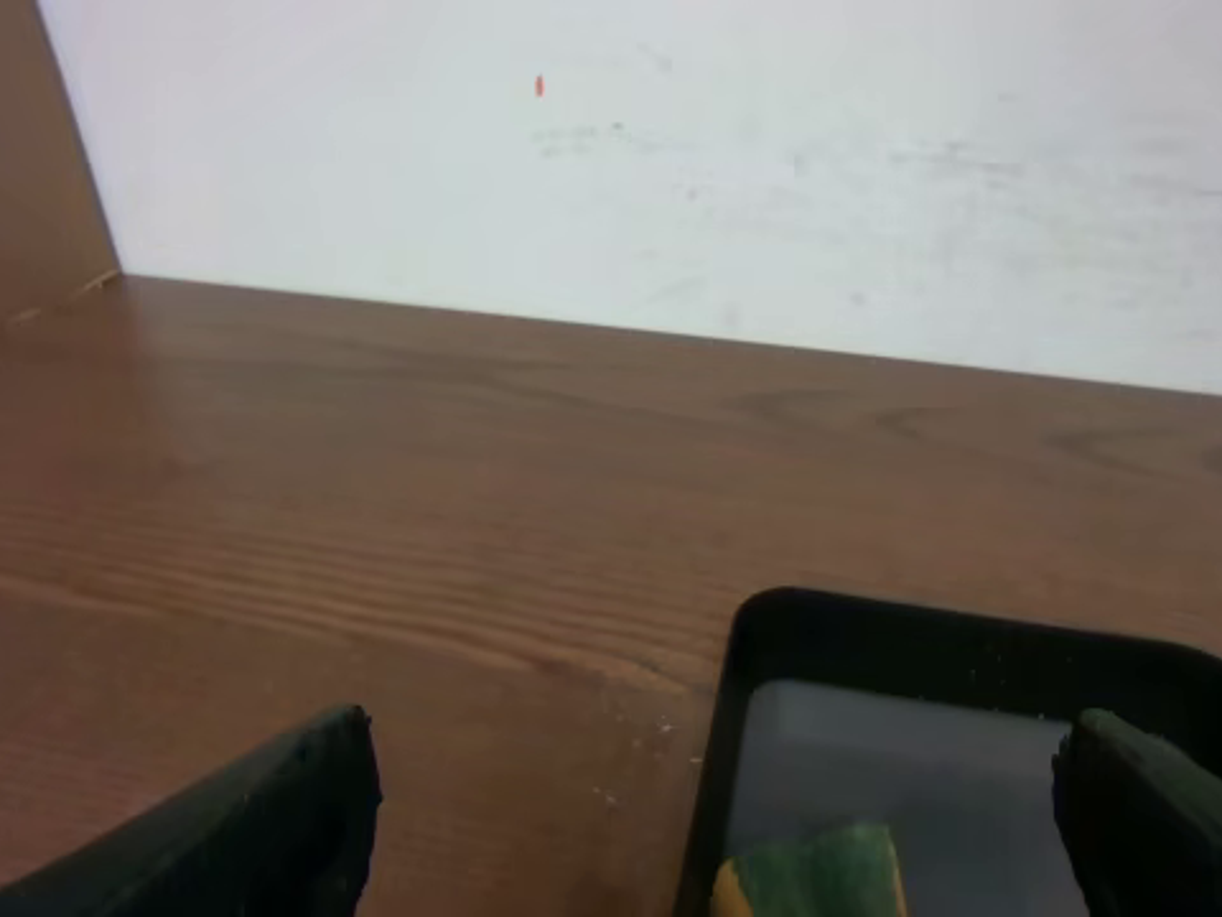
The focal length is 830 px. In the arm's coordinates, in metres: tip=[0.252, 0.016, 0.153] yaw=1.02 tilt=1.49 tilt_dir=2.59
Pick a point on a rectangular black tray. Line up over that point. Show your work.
Rectangular black tray: pixel (994, 694)
Where the gripper would land: below the picture
Offset right in the picture ≈ 0.116 m
Offset up in the picture ≈ 0.162 m
Picture right, in the arm's axes = (cos(yaw), sin(yaw)) = (cos(1.02), sin(1.02)) = (0.523, 0.852)
Picture up, in the arm's axes = (-sin(yaw), cos(yaw)) = (-0.852, 0.523)
Move = offset right × picture right + offset up × picture up = 0.116 × (0.523, 0.852) + 0.162 × (-0.852, 0.523) = (-0.077, 0.184) m
New position = tip + move = (0.252, 0.016) + (-0.077, 0.184) = (0.175, 0.200) m
Distance to move = √((-0.077)² + 0.184²) = 0.199 m
Already lined up (within 0.02 m)? 0.199 ≥ 0.02, so no
